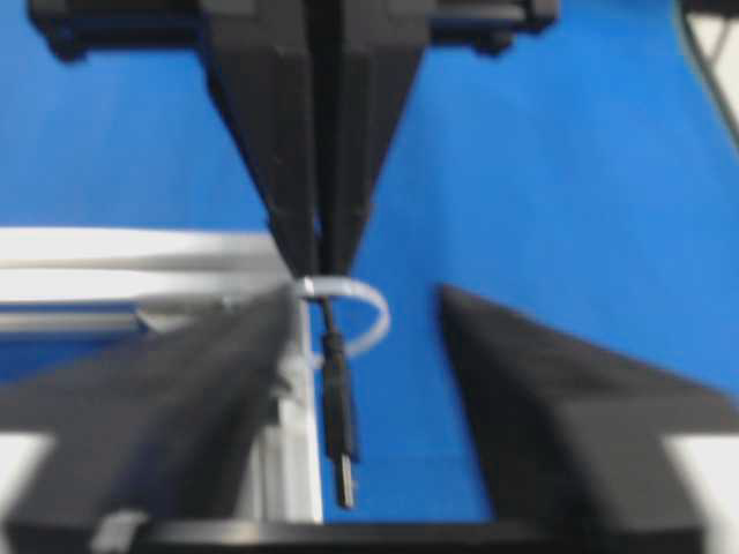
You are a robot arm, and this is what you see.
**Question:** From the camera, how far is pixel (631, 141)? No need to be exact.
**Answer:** 0.38 meters

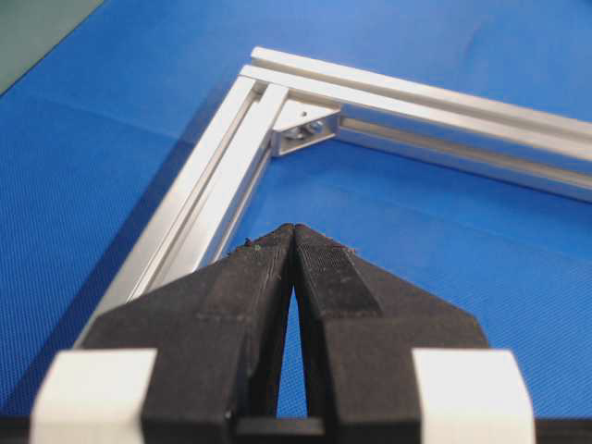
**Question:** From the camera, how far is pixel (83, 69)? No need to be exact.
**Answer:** 0.36 meters

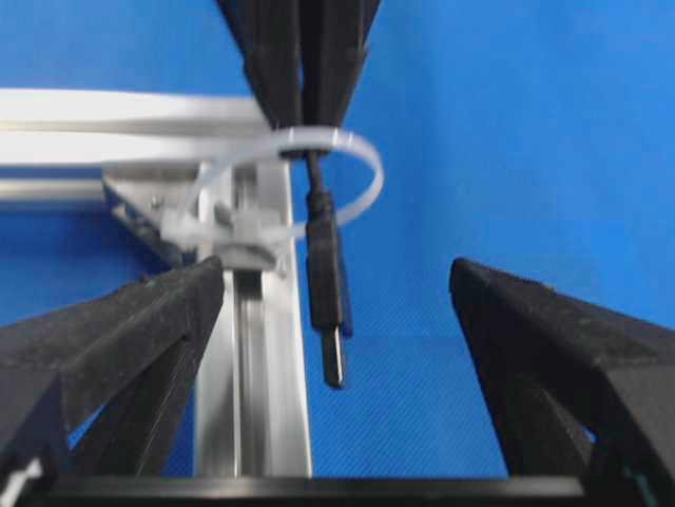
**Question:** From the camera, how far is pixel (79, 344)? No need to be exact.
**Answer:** 0.09 meters

